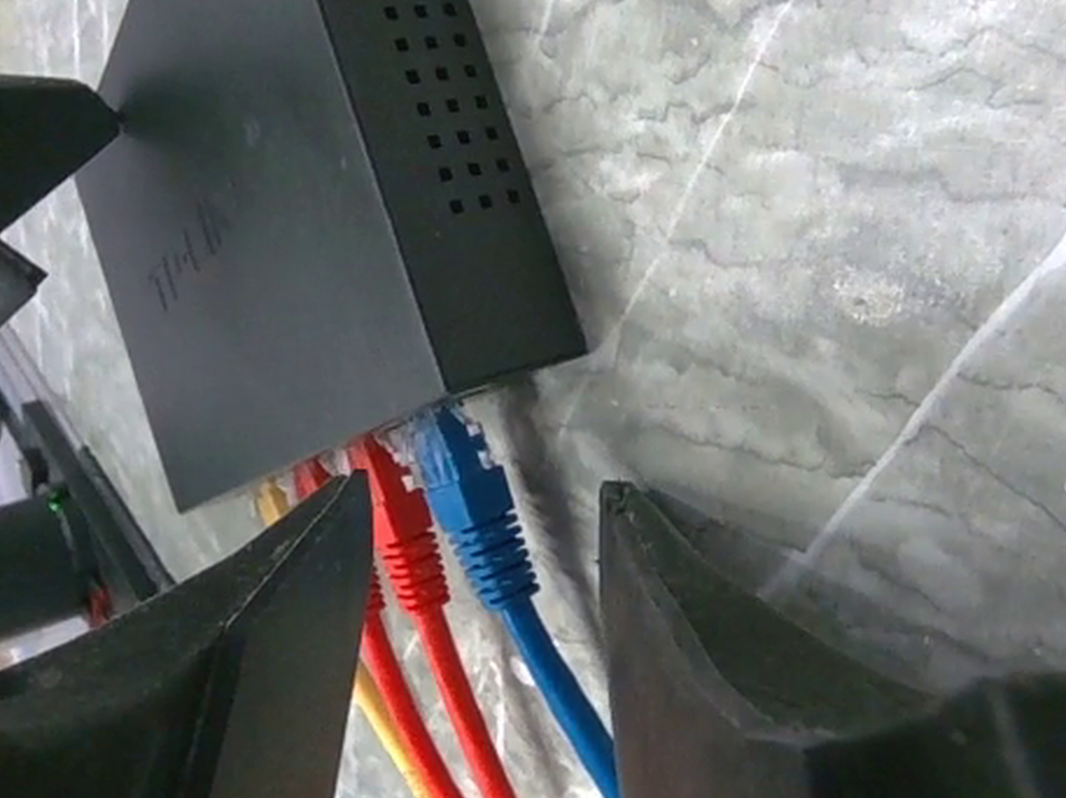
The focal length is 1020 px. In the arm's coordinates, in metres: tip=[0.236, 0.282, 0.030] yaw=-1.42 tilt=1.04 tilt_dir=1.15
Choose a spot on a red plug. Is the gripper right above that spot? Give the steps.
Red plug: at (402, 516)
Where the gripper would land: (580, 465)
Gap right in the image ~ -0.033 m
Gap up in the image ~ -0.020 m
Image right, in the arm's axes = (cos(yaw), sin(yaw)) = (cos(-1.42), sin(-1.42)) = (0.150, -0.989)
Image up, in the arm's axes = (-sin(yaw), cos(yaw)) = (0.989, 0.150)
Move = gap right * image right + gap up * image up = -0.033 * (0.150, -0.989) + (-0.020) * (0.989, 0.150) = (-0.025, 0.030) m
New position = tip + move = (0.236, 0.282) + (-0.025, 0.030) = (0.211, 0.312) m
Length of the move = sqrt((-0.025)**2 + 0.030**2) = 0.039 m
Lined up (within 0.02 m)? 0.039 >= 0.02, so no
